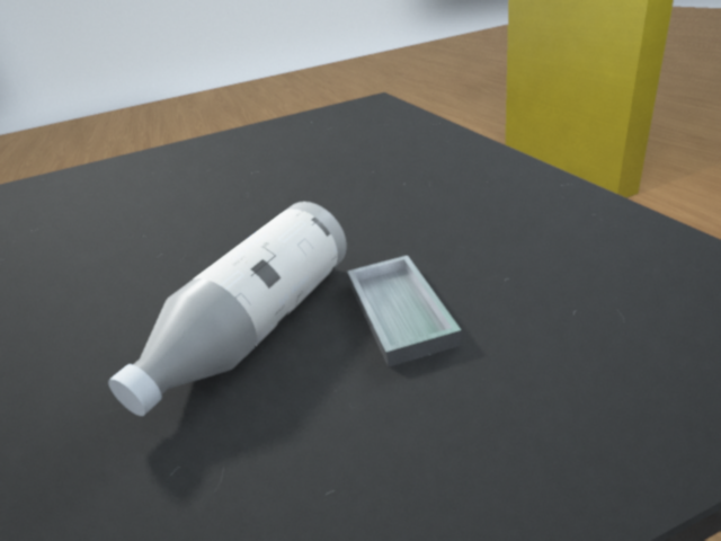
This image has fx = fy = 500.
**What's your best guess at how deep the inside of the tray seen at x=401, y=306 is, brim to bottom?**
1.0 cm

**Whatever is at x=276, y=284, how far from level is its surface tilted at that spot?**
66°

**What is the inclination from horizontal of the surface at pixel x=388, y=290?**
0°

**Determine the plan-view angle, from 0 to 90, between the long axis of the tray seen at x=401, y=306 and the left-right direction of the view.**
75°

